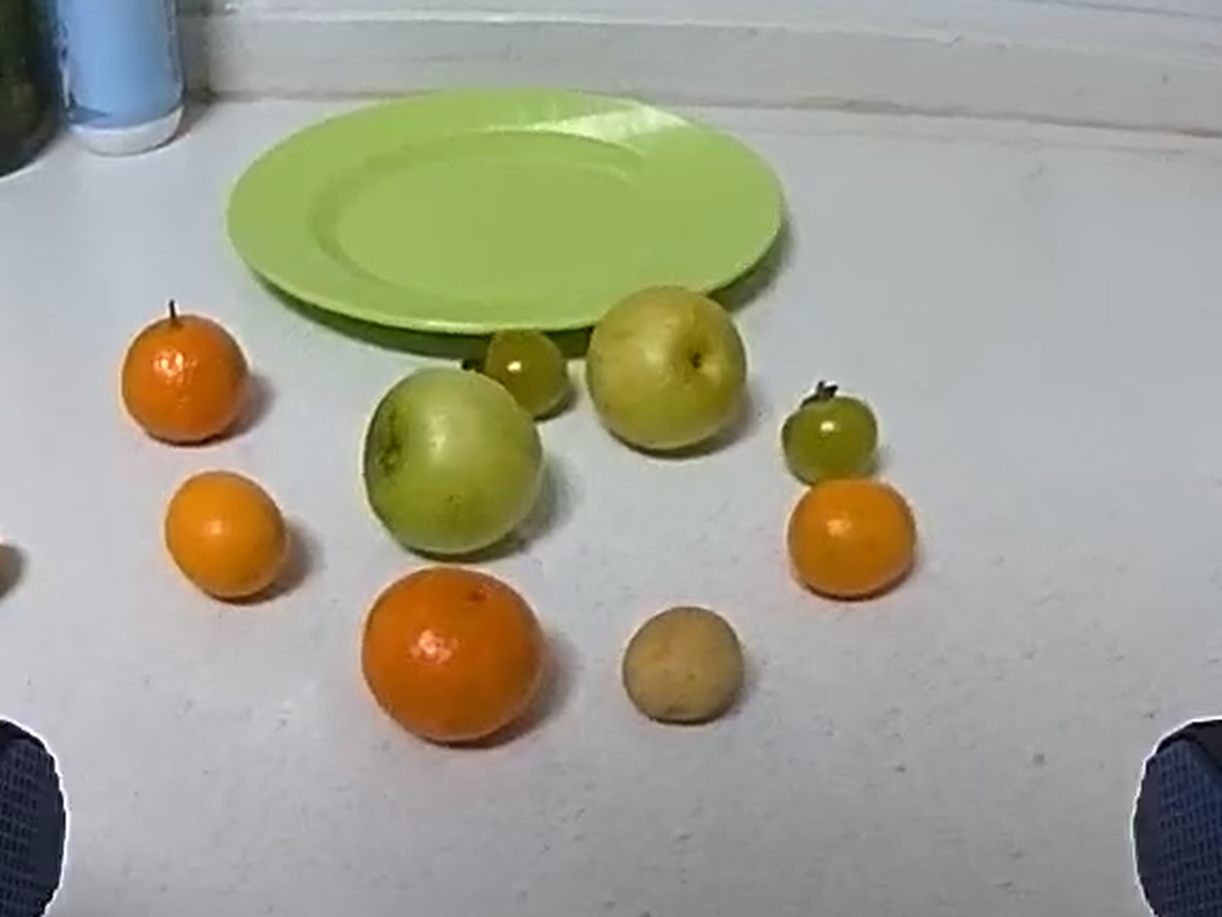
In standard pixel coordinates, does the green apple at x=450, y=461 have a smaller x-coordinate than the yellow-green apple at x=669, y=370? -> yes
On a slide of this picture viewed from its reverse side, which way from the green apple at x=450, y=461 is the yellow-green apple at x=669, y=370, right or left? -> left
